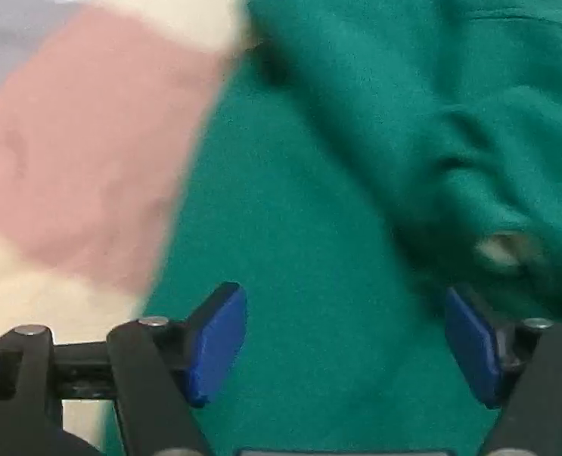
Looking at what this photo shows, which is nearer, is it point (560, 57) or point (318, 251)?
point (318, 251)

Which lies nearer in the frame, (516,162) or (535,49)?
(516,162)

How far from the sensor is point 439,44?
32.7 centimetres

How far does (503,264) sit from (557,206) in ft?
0.124

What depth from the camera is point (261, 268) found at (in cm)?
22.8

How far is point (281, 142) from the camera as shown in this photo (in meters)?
0.265

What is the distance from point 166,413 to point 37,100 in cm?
25.9

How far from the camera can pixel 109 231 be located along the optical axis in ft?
0.832

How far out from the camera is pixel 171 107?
0.307m

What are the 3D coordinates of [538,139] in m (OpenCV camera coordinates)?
(0.125, -0.042, 0.256)

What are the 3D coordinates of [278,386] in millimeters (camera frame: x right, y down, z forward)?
(-2, 59, 207)

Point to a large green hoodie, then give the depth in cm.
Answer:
[499,142], 24.5 cm

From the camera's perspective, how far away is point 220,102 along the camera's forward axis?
0.270 m

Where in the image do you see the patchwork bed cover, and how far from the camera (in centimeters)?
[45,159], 26.6 centimeters

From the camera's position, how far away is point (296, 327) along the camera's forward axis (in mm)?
221

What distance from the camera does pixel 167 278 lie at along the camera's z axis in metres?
0.213

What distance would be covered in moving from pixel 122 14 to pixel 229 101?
12.5 centimetres

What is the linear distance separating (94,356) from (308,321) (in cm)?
13.8

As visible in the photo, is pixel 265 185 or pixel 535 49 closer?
pixel 265 185
